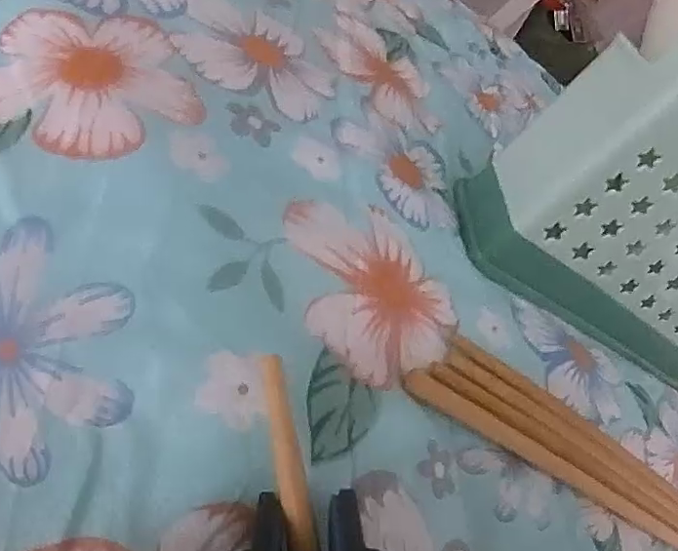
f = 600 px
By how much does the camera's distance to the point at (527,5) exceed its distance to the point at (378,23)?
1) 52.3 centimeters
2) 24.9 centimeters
1) 52.3 centimeters
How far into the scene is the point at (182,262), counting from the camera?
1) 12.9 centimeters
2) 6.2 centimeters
1) 12.9 centimeters
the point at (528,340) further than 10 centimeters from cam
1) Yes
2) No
1) Yes
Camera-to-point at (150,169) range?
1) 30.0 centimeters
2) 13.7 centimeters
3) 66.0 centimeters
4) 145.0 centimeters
2) 13.7 centimeters
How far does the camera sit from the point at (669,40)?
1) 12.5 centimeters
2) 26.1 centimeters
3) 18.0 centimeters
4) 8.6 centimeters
3) 18.0 centimeters
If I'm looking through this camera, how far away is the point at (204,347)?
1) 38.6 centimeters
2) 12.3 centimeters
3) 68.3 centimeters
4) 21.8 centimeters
2) 12.3 centimeters
